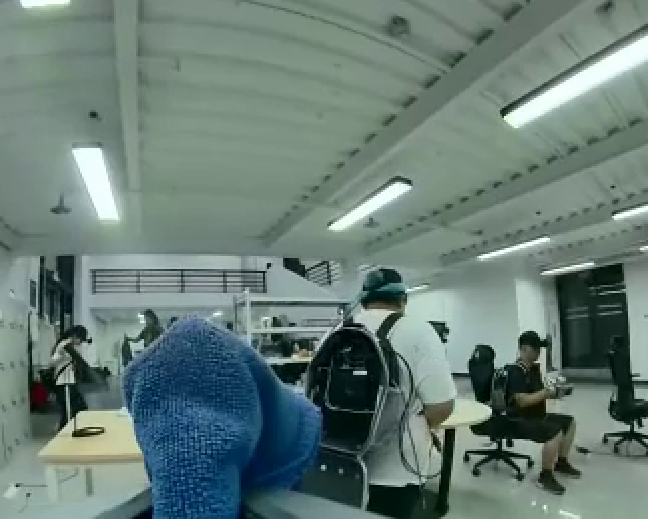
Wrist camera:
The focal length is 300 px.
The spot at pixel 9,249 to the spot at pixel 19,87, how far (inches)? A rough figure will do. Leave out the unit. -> 110
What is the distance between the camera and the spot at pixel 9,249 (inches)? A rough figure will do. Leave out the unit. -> 100
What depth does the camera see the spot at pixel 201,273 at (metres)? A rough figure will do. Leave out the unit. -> 4.43
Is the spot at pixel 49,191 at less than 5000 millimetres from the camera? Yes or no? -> yes
